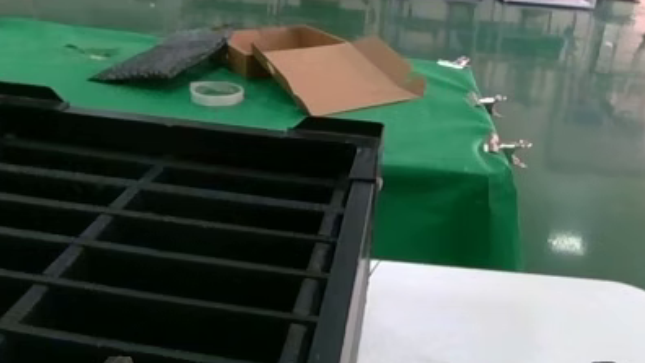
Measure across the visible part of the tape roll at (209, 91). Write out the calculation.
Actual span ~ 8.7 cm
Opposite edges: (191, 94), (243, 94)
Span in the image = 243 - 191 = 52 px
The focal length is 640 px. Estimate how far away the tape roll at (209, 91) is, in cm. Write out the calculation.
Depth = focal length * actual span / span in the image = 640 * 8.7 / 52 = 107.1 cm
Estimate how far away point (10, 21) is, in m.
1.50
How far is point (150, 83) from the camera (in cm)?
115.7
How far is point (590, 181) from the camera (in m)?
2.76
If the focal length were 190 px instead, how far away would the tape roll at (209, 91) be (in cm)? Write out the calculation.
Depth = focal length * actual span / span in the image = 190 * 8.7 / 52 = 31.8 cm
